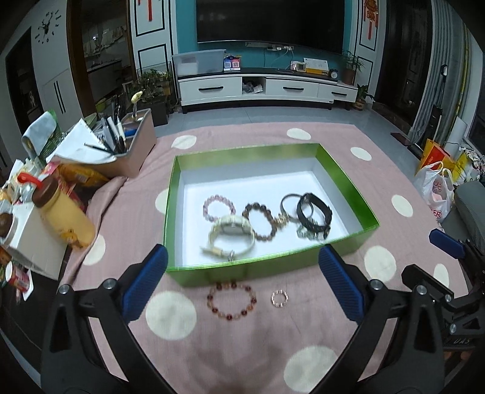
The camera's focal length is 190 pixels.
**Question:** To place a cup beside the cream watch at pixel (231, 225) on the side away from the black watch at pixel (307, 198), should it go left or right of the cream watch at pixel (231, 225) in the image?
**Answer:** left

**Question:** After swapping the cream watch at pixel (231, 225) with the black watch at pixel (307, 198), is the black watch at pixel (307, 198) on the right or left side of the cream watch at pixel (231, 225), as seen by the camera?
**Answer:** left

